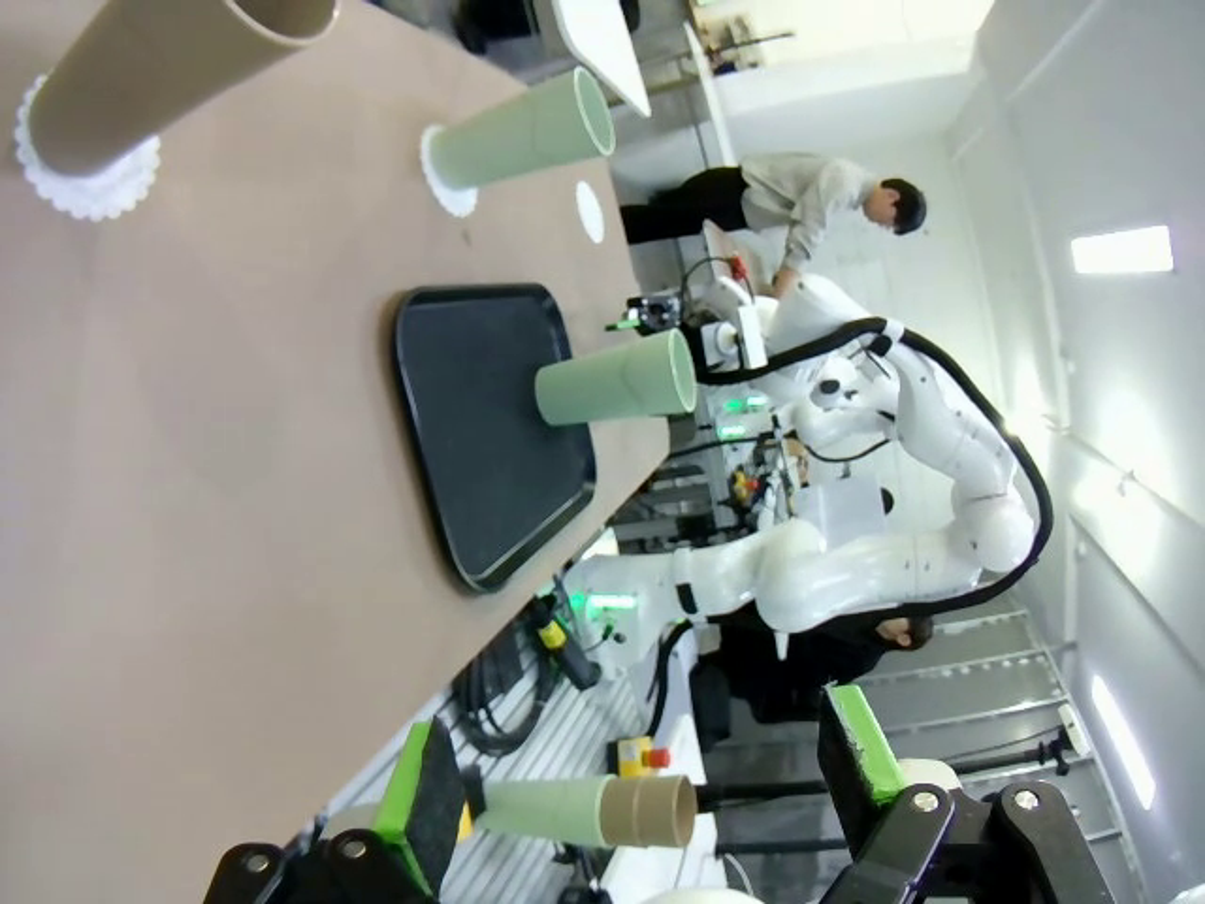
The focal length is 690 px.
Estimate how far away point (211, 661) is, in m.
0.314
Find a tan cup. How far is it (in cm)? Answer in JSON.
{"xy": [147, 61], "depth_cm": 19.8}
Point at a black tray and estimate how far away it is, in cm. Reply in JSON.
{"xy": [509, 479], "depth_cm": 65.7}
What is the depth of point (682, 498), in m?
2.809
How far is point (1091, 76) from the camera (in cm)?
218.0
